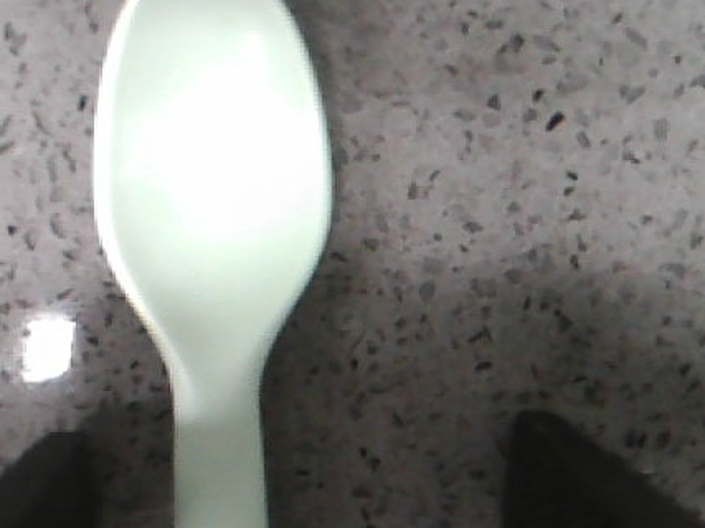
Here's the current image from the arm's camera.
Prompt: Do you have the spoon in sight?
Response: yep

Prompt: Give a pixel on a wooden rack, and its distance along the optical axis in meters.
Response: can't see any wooden rack

